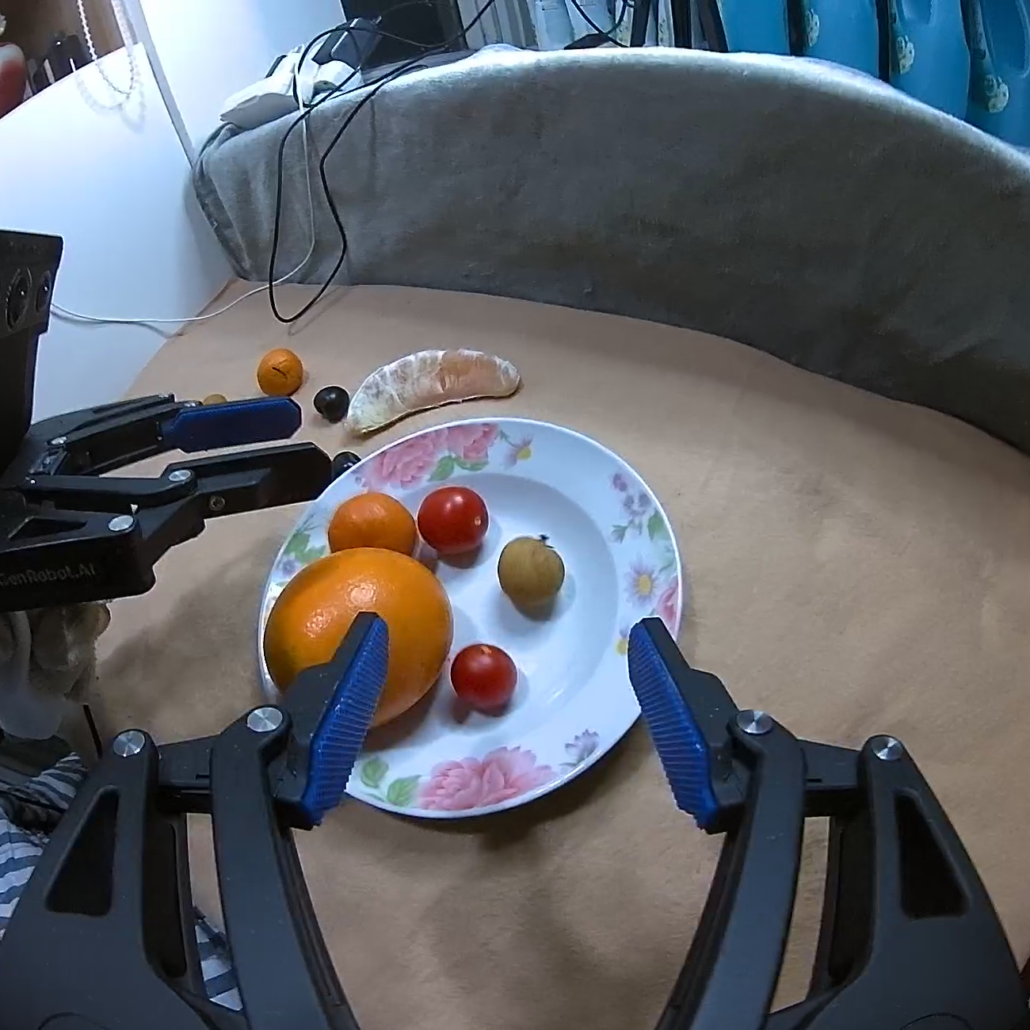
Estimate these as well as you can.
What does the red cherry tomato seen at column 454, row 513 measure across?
~3.2 centimetres
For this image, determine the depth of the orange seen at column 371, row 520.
~20.3 centimetres
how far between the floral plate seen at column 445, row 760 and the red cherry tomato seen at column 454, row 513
~10.4 centimetres
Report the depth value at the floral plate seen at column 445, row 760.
~15.6 centimetres
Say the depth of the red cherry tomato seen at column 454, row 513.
~21.3 centimetres
